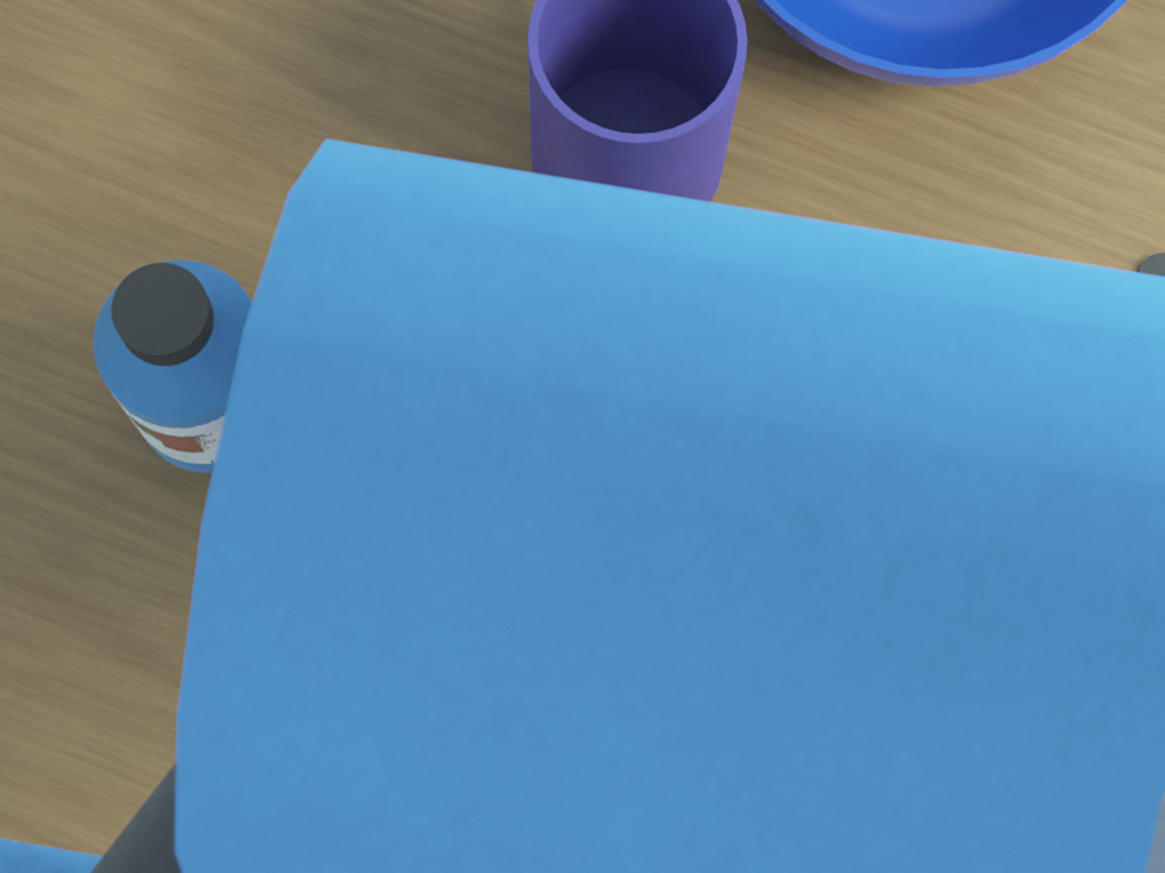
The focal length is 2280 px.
Please report the distance between the lens and the bottle at <174, 355>. In centimetres, please. 70.7
Give the depth of the spot at <224, 800> relative to the camera. In centimetres, please. 25.5
What's the depth to the spot at <781, 382> in centimetres? 25.0
How far do you reckon the bottle at <174, 355> is from the spot at <781, 382> in centimetres? 48.1
Depth estimate for the spot at <577, 788>, please. In centimetres, please. 24.7
